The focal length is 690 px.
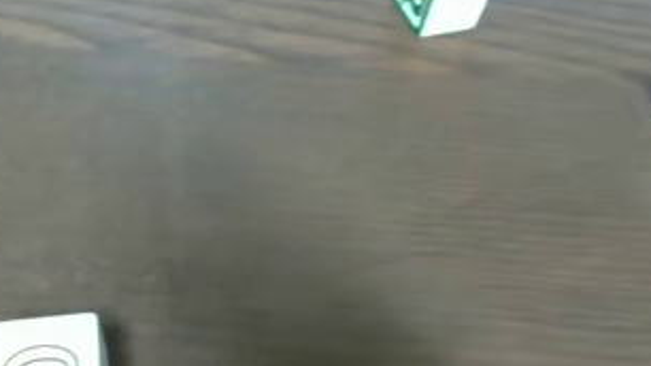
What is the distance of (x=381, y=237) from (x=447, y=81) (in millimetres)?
94

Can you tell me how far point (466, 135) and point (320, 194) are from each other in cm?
7.3

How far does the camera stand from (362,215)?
10.21 inches

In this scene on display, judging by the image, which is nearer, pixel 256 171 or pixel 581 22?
pixel 256 171

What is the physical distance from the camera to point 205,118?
276 millimetres

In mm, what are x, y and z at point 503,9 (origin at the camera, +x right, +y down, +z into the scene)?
(87, -85, 355)

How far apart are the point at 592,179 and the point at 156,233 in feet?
0.582

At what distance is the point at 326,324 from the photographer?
0.749 ft

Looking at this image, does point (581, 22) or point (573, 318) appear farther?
point (581, 22)

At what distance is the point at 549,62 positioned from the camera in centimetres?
33.5

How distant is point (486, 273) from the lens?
0.253 meters

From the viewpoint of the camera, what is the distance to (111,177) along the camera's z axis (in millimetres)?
250

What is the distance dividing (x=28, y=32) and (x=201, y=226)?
0.401 feet

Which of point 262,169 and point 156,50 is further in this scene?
point 156,50

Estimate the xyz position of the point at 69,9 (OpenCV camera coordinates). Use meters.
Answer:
(-0.113, -0.076, 0.302)

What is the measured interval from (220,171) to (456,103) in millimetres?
110

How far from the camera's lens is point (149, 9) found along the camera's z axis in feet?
1.021

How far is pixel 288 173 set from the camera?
0.266m

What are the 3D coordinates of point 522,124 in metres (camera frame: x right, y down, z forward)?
(0.084, -0.025, 0.305)

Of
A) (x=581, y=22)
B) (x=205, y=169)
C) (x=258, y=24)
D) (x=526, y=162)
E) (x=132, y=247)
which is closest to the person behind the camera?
(x=132, y=247)

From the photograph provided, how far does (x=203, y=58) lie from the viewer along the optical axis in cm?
29.6

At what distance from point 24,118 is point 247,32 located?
10.5 centimetres

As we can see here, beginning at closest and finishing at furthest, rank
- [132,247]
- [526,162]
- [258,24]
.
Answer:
[132,247] → [526,162] → [258,24]
